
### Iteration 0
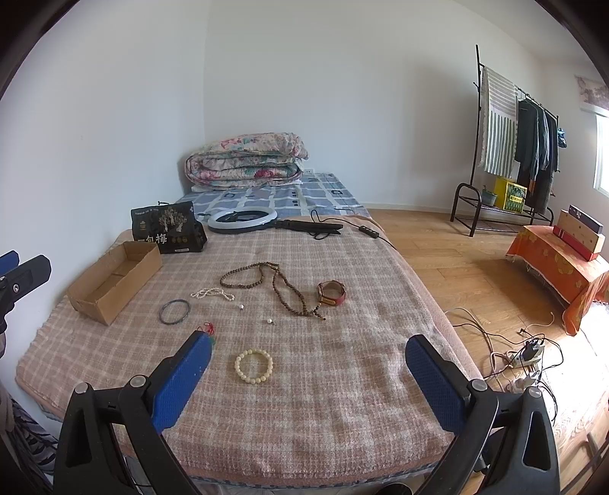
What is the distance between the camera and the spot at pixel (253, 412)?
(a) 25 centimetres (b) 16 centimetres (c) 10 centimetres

(a) 25 centimetres


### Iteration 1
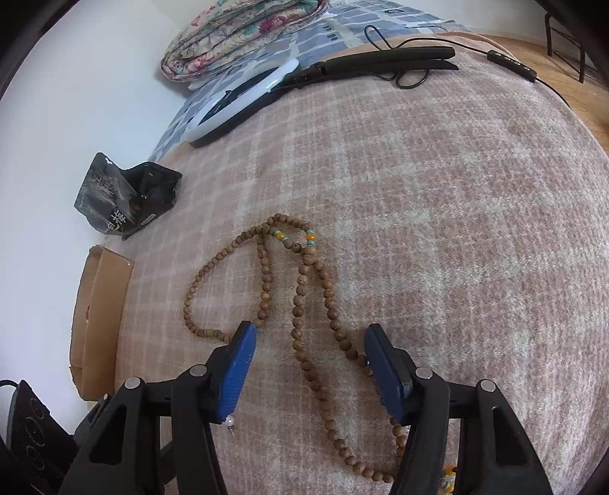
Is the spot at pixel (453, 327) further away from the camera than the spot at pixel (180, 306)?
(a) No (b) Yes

(a) No


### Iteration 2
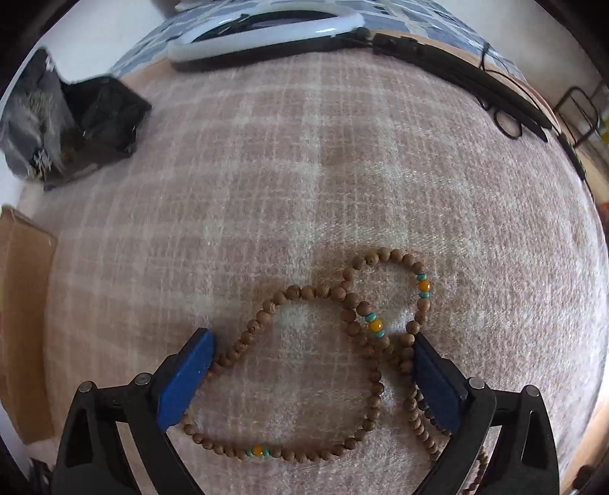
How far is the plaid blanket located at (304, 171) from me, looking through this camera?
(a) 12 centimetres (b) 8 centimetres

(a) 12 centimetres

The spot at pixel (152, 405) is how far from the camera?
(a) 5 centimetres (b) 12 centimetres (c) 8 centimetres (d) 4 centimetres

(a) 5 centimetres

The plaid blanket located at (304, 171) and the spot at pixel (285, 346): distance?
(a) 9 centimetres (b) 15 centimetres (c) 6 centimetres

(a) 9 centimetres

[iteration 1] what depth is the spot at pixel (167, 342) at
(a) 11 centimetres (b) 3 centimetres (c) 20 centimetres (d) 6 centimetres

(c) 20 centimetres

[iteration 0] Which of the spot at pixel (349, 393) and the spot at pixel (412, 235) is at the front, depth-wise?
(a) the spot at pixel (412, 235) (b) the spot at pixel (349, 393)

(b) the spot at pixel (349, 393)

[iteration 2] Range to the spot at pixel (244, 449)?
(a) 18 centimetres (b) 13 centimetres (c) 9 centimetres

(c) 9 centimetres

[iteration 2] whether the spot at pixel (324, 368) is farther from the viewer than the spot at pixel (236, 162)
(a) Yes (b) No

(b) No

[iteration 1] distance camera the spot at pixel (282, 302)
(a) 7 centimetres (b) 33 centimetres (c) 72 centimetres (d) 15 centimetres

(d) 15 centimetres

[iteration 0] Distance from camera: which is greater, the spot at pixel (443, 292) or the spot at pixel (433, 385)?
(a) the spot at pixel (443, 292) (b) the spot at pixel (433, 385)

(a) the spot at pixel (443, 292)

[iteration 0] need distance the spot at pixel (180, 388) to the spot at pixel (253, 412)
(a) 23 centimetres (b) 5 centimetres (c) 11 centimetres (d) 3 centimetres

(a) 23 centimetres

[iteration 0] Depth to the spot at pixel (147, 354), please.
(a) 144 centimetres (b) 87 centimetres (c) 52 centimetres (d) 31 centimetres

(d) 31 centimetres

